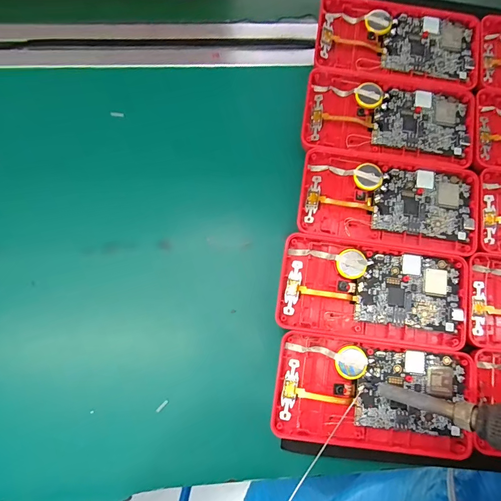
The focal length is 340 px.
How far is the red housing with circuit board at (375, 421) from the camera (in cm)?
20.9
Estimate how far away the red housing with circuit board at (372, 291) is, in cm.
21.9
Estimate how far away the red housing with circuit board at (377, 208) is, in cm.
23.1
